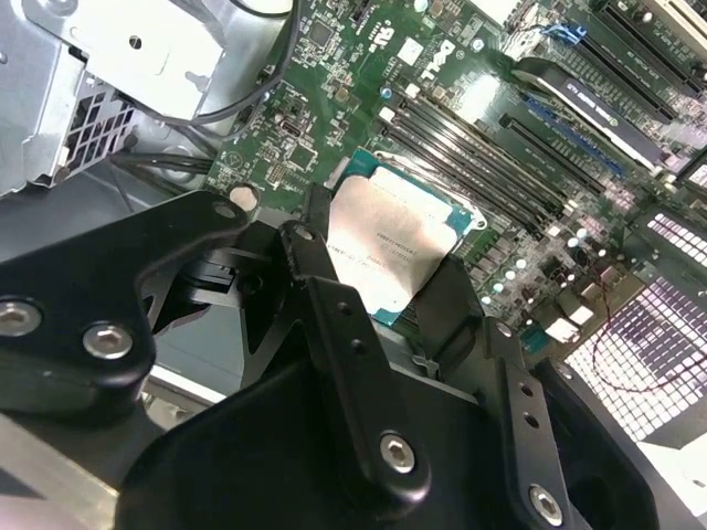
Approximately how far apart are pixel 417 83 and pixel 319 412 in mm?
263

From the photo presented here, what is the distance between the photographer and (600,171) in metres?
0.314

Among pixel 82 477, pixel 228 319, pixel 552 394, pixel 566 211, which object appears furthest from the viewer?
pixel 566 211

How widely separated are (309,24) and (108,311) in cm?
25.8

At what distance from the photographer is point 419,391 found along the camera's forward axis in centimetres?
8.6

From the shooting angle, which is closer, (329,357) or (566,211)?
(329,357)

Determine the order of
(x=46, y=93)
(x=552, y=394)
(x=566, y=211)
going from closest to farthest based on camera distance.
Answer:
(x=552, y=394), (x=46, y=93), (x=566, y=211)

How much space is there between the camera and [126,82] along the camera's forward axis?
21.0 cm

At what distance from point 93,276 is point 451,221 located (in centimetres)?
10.3

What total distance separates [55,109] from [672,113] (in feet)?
1.207

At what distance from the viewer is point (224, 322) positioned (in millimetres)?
269

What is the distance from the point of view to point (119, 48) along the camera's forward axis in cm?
20.3

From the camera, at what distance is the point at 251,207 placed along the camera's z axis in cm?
32.5

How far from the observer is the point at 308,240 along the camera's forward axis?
11.0cm

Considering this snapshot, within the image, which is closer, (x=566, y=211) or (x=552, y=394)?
(x=552, y=394)

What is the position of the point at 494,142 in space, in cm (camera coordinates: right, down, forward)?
(9.9, -8.4, 30.4)

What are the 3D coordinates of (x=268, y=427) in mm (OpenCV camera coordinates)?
(-12, 25, 65)

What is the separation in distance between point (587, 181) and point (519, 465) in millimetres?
290

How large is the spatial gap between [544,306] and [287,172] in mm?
236

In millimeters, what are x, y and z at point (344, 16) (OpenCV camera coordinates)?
(-5, -153, 268)

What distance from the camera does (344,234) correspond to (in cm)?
14.3

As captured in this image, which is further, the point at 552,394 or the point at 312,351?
the point at 552,394

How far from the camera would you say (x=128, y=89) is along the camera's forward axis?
212mm
